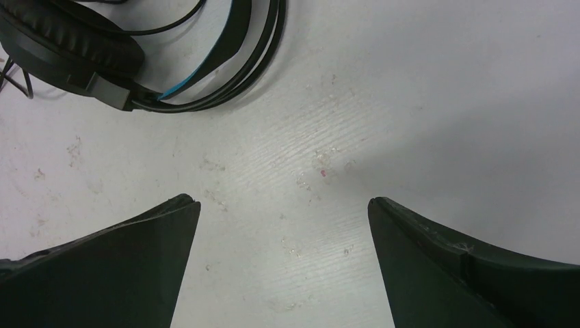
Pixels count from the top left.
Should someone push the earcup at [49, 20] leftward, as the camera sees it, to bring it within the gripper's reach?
No.

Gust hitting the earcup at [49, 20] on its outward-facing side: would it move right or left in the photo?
Right.

